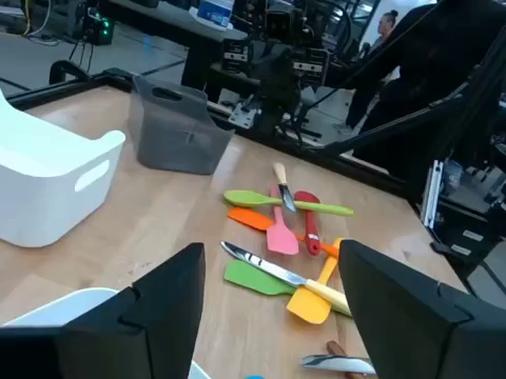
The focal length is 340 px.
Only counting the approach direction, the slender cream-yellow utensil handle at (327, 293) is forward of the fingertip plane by 18.9 cm.
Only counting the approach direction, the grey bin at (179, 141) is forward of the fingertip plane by 37.4 cm.
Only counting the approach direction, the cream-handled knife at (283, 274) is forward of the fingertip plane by 21.3 cm.
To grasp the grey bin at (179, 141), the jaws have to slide left.
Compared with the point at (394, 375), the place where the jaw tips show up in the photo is higher.
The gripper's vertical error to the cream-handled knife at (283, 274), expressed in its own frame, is 14.8 cm down.
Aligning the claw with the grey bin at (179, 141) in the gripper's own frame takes 9.2 cm left and 3.9 cm down.
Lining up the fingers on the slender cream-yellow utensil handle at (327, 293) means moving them 7.8 cm right and 15.4 cm down.
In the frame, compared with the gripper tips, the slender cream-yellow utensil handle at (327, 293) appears lower.
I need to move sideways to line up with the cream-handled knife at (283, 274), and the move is 3.7 cm right.
